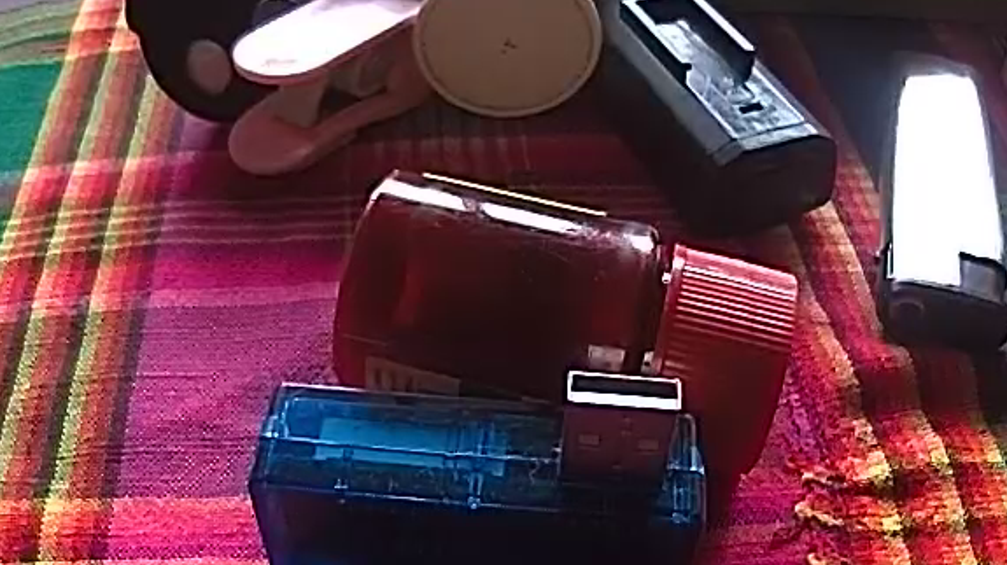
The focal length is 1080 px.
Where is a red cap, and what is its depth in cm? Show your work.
Location: (727, 308)
Endpoints: (656, 354), (783, 378)
Size in pixels = √((783 − 656)² + (378 − 354)²) = 129 px
Real size ≈ 1.6 cm
Distance from the camera = focal length × real size ÷ size in pixels = 1080 × 1.6 ÷ 129 = 13.4 cm
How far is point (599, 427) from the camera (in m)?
0.117
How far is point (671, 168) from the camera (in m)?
0.180
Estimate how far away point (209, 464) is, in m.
0.148
